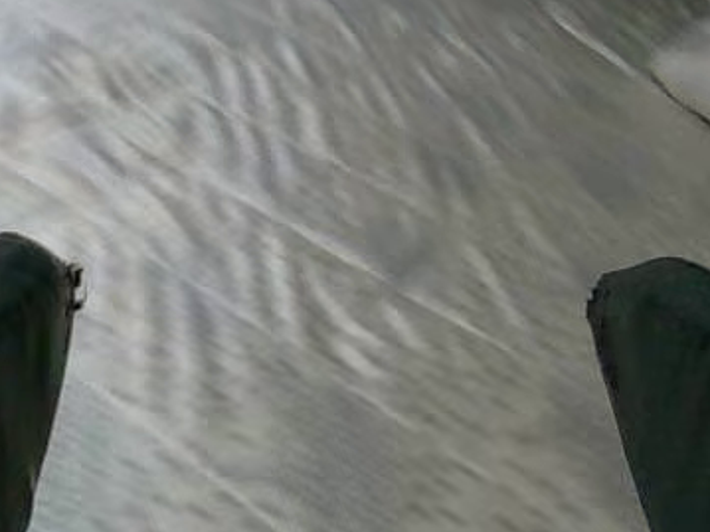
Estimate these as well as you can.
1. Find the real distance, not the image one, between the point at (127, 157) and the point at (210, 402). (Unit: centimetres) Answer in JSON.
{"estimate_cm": 23.5}
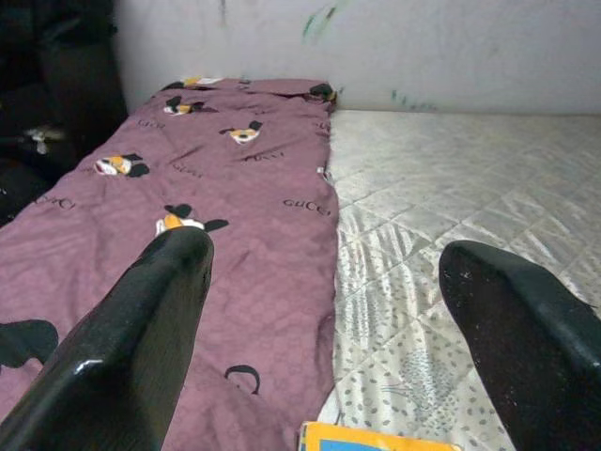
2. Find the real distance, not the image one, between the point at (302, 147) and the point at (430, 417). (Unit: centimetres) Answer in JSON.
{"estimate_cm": 68.8}
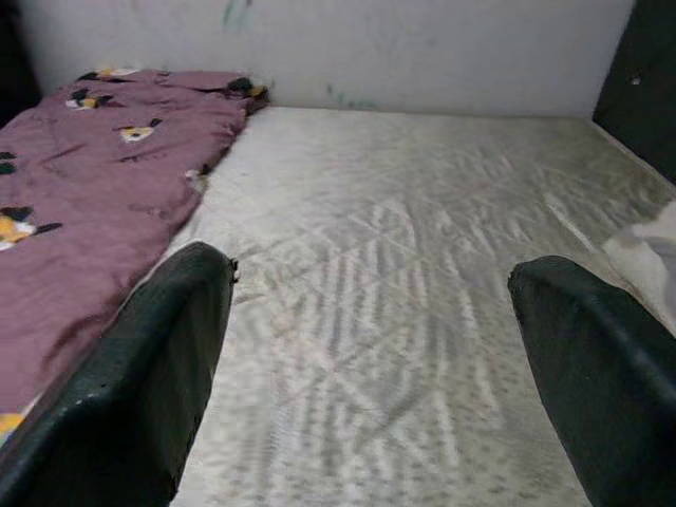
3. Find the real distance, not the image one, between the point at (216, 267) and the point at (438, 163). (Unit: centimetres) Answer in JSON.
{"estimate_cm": 103.7}
